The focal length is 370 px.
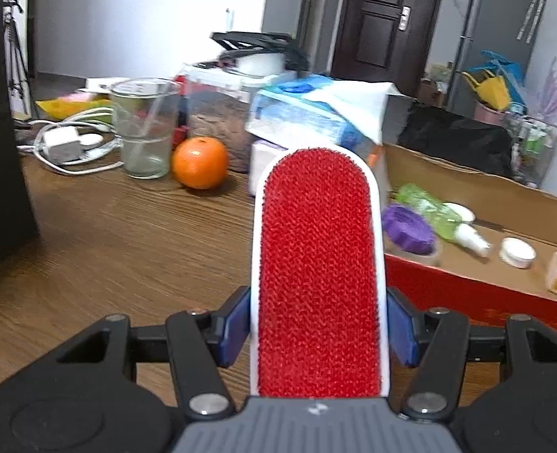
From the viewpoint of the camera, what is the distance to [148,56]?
282.5 centimetres

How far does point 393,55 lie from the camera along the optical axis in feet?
13.54

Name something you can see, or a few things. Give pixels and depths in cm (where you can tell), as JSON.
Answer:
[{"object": "open red cardboard box", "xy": [510, 300], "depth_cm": 23.1}, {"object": "glass cup", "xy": [143, 127]}]

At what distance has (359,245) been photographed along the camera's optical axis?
0.14 m

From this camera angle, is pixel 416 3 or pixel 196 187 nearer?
pixel 196 187

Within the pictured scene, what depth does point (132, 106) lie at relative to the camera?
0.39 meters

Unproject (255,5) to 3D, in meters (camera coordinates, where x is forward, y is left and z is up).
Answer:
(2.346, 0.200, 1.575)

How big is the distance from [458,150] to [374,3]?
351.2cm

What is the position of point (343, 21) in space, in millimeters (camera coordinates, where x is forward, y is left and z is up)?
(4125, -767, 2564)

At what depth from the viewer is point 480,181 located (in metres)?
0.41

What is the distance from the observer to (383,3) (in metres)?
3.84

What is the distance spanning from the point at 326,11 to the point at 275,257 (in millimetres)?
4302

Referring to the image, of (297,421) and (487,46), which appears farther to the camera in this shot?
(487,46)

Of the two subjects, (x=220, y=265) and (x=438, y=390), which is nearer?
(x=438, y=390)

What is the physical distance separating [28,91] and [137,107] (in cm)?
233.3

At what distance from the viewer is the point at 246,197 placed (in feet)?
1.42

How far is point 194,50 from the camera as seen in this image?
2.67 metres

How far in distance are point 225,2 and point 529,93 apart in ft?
7.70
